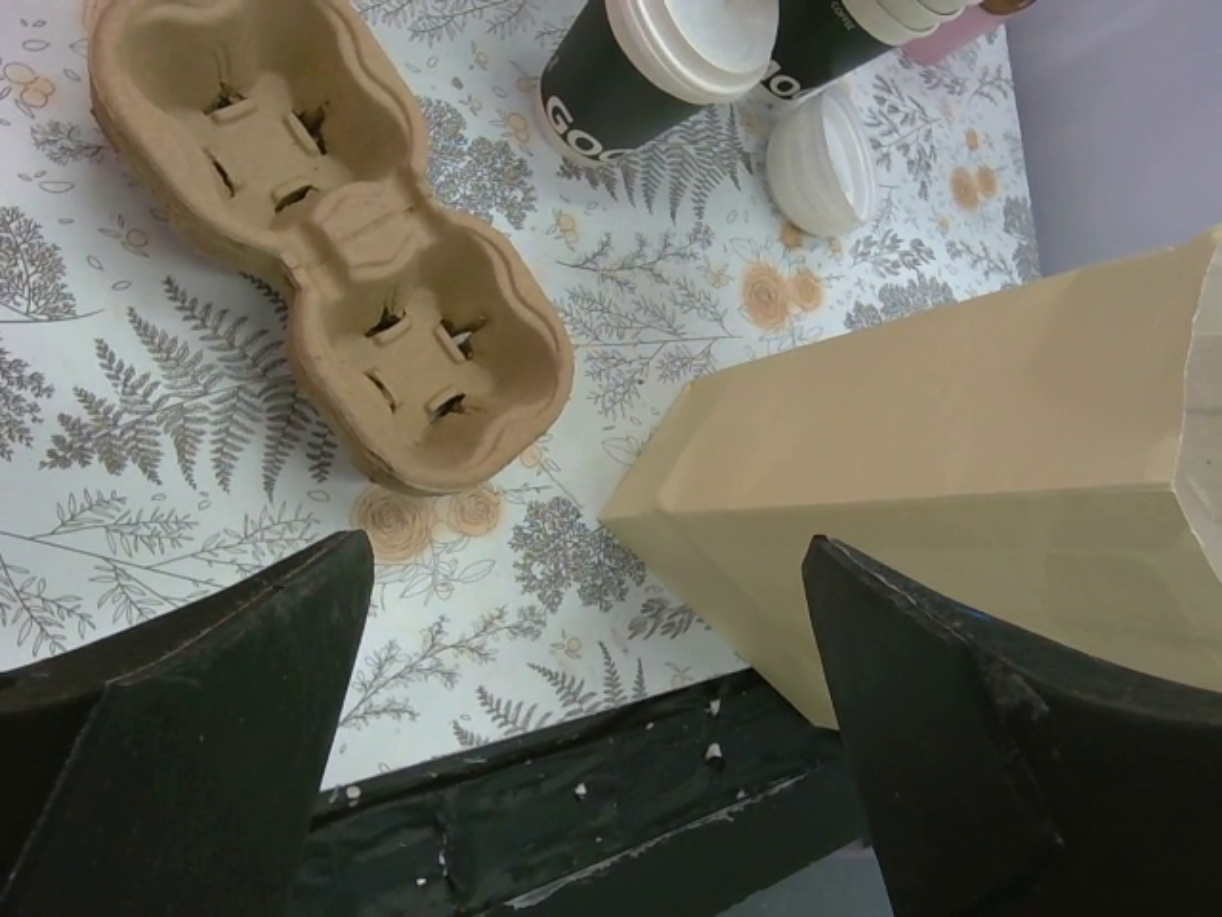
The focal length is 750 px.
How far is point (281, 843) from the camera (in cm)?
10.8
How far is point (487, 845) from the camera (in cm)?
36.2
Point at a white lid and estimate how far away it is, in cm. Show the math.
Position in the image: (821, 161)
Edge pixels: (793, 112), (852, 230)
Apparent span = sqrt((852 - 793)**2 + (230 - 112)**2) = 132 px
Actual span ~ 8.5 cm
Distance = focal length * actual span / apparent span = 750 * 8.5 / 132 = 48.3 cm
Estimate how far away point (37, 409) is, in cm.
28.3
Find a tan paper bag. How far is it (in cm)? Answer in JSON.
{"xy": [1016, 444], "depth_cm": 23.0}
